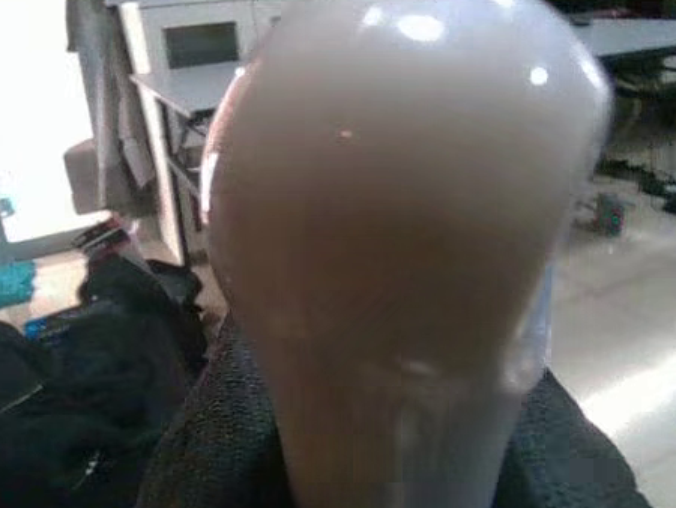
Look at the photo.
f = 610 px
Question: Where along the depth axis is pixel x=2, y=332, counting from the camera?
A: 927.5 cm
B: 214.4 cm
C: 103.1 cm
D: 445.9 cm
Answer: C

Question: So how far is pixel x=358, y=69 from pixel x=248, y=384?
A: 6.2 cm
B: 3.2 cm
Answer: B

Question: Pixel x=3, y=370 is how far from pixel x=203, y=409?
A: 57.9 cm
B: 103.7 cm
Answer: B

